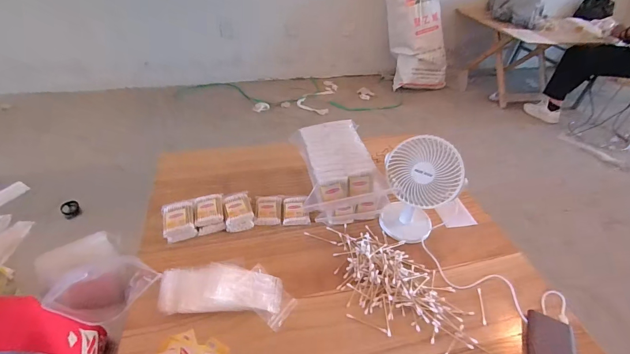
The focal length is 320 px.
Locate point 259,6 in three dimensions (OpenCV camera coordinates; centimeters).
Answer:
(-37.1, -115.2, 216.0)

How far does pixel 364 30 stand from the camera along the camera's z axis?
7.913 feet

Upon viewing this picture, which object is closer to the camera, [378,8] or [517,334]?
[517,334]

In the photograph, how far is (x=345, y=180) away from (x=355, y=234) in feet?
0.48

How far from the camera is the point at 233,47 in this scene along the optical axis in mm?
2234

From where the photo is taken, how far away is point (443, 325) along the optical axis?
55.6cm

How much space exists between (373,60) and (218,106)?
1.26 m

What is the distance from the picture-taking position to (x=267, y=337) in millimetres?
518

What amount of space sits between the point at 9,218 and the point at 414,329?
91.1 centimetres

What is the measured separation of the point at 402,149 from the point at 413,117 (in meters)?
1.81

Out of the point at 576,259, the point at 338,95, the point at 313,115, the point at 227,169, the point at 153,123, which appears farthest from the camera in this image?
the point at 338,95

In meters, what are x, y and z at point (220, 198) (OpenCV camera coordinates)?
(-0.210, 0.047, 0.714)

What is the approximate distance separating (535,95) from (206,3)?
2409 mm

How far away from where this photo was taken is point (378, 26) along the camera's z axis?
2.40 m

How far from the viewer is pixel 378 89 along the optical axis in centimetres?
245.8

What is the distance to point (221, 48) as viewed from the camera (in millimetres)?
2219

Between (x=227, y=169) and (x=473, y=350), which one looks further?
(x=227, y=169)

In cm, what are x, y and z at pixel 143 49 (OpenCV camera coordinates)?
(-116.8, -87.2, 219.0)

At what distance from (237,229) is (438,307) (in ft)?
1.37

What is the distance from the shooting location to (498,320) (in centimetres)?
57.5

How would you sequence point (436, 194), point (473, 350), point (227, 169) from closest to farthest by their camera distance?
point (473, 350) → point (436, 194) → point (227, 169)

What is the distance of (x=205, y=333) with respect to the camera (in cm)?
51.8

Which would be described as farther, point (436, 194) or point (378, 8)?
point (378, 8)
